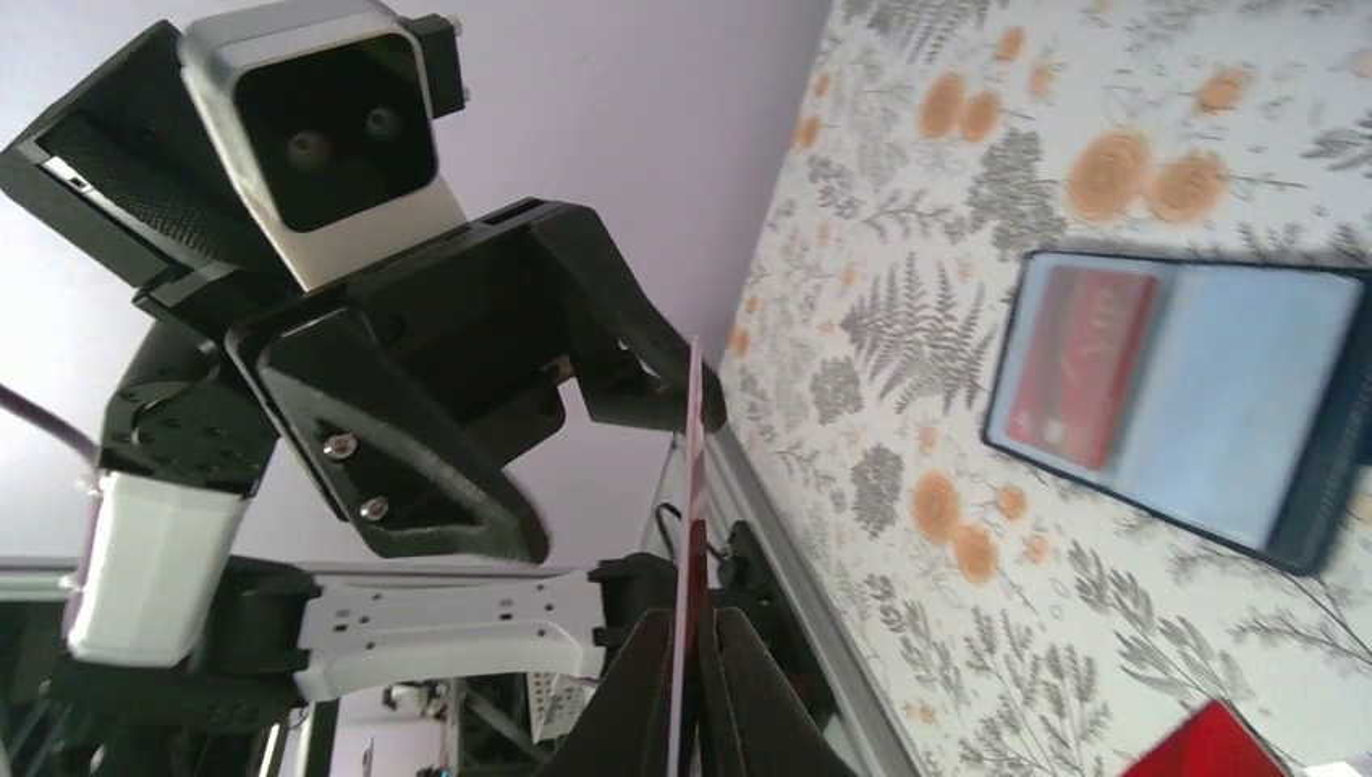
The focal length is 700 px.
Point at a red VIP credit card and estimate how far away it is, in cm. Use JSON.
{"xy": [1092, 319], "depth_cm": 30.8}
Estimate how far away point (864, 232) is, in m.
0.507
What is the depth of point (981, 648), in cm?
36.4
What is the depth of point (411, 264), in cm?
17.3
